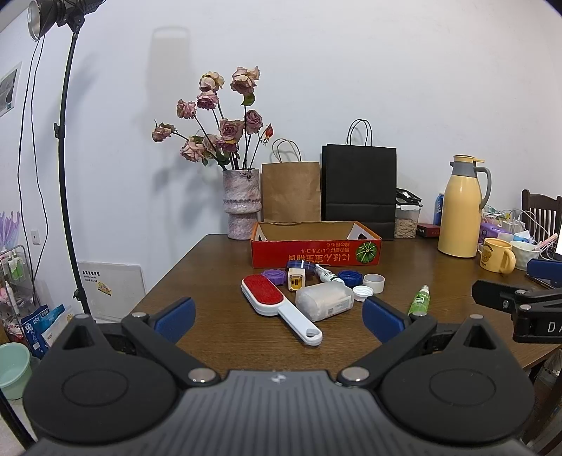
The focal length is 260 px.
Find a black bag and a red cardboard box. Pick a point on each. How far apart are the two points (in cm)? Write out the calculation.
Black bag: at (358, 174), depth ≈ 82.8 cm
Red cardboard box: at (325, 242), depth ≈ 61.6 cm
Difference across the image ≈ 26.6 cm
Depth difference = 82.8 - 61.6 = 21.2 cm
Distance = √(difference across the image² + depth difference²) = √(26.6² + 21.2²) = 34.0 cm
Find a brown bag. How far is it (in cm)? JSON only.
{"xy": [289, 184], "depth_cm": 88.7}
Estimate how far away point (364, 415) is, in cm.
4.4
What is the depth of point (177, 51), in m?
0.809
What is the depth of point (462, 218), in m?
0.636
